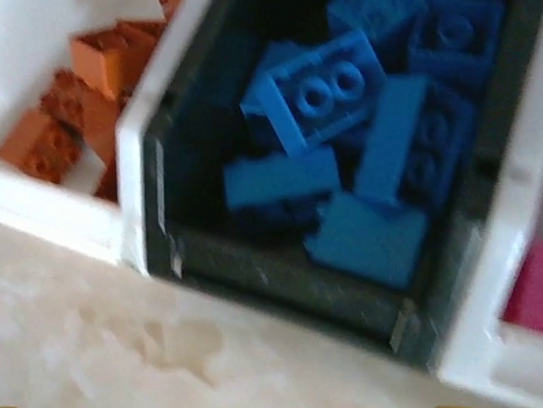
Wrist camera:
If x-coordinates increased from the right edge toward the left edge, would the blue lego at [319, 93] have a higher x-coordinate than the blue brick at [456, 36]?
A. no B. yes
B.
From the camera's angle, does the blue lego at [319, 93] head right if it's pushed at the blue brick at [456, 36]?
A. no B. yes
B.
